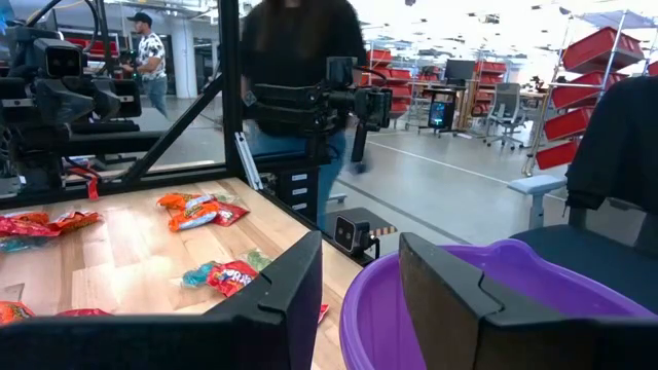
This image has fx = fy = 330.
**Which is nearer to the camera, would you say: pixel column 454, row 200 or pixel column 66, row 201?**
pixel column 66, row 201

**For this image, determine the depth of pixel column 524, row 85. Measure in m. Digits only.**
4.62

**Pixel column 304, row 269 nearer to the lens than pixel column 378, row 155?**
Yes

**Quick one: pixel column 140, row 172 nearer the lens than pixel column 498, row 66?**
Yes

